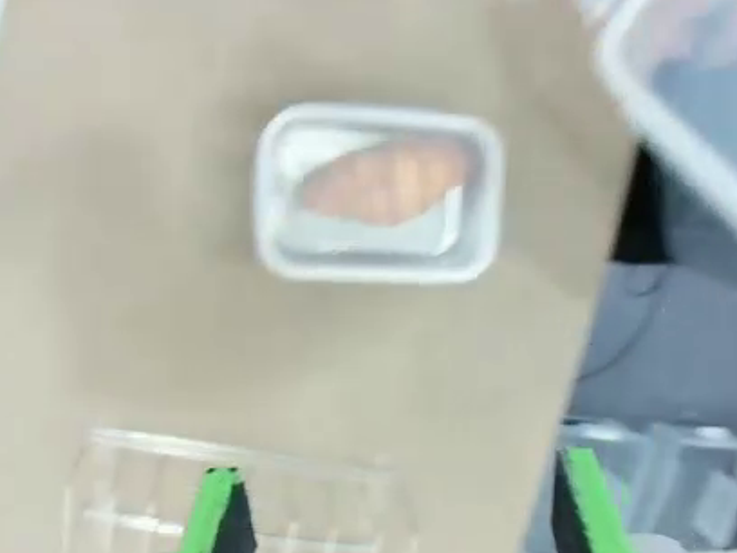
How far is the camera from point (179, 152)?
21.18 inches

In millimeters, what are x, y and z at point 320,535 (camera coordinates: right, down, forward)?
(-50, 254, 611)

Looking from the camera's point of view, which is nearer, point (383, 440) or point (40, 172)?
point (40, 172)

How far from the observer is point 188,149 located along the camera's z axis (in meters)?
0.538

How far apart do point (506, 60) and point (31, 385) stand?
52.4cm

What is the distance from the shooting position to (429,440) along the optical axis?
0.607 meters

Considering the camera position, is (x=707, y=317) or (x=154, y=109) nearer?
(x=154, y=109)

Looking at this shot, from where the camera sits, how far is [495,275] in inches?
23.20

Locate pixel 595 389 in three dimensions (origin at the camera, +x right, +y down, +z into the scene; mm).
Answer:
(603, 296, 1656)

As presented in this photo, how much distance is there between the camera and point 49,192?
527 millimetres

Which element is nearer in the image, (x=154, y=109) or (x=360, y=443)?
(x=154, y=109)

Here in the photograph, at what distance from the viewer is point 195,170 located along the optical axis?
21.35 inches

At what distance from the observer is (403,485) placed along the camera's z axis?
2.007ft

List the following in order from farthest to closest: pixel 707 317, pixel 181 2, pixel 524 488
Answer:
pixel 707 317 → pixel 524 488 → pixel 181 2

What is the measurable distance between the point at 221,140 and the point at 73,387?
0.852 feet

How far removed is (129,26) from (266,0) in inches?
4.71

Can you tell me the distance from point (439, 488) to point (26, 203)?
47.3 cm

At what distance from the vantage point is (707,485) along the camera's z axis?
1.743m

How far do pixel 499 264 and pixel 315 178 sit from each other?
18.3cm

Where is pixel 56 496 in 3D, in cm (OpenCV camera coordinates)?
(-31.1, 20.7, 57.1)

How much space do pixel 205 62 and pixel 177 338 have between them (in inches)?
9.43

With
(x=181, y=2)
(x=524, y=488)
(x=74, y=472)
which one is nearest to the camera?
(x=181, y=2)

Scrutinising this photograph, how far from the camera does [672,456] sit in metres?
1.704
